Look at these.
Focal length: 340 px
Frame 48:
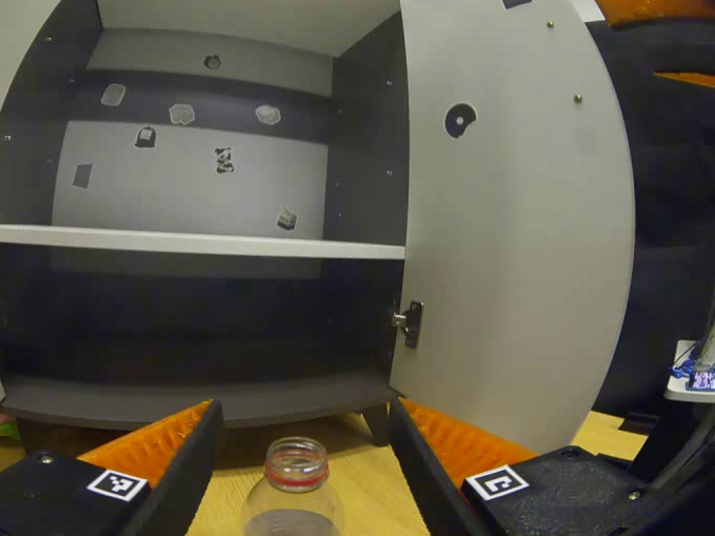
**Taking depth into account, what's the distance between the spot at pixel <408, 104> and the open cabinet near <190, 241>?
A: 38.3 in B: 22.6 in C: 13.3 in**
C

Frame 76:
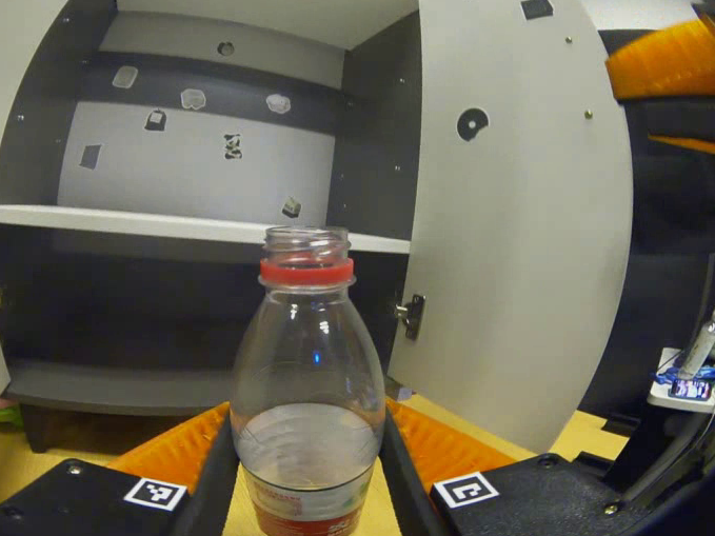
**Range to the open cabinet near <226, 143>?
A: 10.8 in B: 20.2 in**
B

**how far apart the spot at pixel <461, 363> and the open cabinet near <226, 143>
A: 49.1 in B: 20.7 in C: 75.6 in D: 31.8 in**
B

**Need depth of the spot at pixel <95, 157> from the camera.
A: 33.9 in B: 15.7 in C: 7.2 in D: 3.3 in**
B

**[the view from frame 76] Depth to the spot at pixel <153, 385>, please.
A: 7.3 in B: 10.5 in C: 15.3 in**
C

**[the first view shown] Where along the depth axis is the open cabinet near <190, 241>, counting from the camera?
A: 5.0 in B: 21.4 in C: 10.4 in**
C

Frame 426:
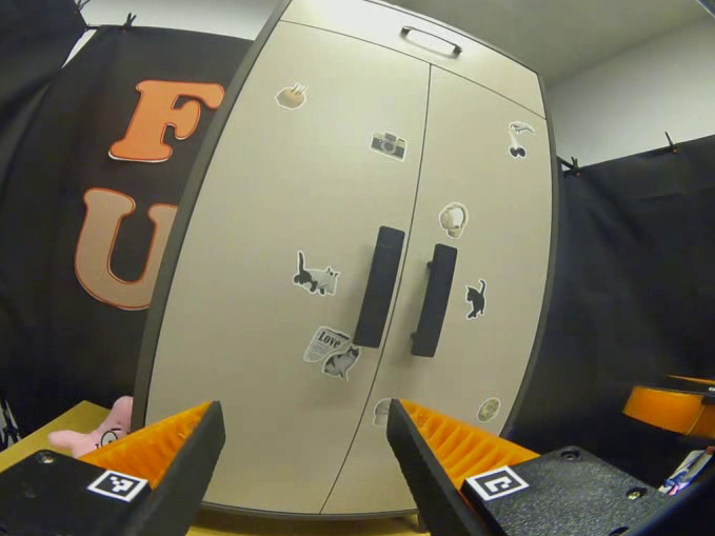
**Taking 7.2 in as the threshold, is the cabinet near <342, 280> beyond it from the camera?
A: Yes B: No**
A

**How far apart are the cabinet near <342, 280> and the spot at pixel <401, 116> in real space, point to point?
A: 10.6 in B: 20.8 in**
A

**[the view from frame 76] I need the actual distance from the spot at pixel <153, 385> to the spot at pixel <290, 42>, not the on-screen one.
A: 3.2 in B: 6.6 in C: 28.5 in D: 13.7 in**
C

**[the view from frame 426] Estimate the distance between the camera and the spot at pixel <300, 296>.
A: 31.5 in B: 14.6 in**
B

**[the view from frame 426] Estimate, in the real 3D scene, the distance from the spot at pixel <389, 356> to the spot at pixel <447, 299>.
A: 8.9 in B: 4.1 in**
B

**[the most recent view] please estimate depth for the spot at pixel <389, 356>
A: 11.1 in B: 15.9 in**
B

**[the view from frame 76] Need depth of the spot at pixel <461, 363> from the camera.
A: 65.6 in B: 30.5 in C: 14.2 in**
C

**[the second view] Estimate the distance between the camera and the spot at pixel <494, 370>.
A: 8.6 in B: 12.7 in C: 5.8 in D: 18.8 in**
B

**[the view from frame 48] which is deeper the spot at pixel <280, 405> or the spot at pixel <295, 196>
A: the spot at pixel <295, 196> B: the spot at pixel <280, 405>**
A

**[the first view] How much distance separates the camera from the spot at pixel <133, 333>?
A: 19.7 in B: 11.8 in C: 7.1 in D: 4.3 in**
A

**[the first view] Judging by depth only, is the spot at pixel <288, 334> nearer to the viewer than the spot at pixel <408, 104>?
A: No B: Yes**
A

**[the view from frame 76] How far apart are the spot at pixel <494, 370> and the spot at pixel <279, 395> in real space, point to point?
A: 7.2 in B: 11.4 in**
B

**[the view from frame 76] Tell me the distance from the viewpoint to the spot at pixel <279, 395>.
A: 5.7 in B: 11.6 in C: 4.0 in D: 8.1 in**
C

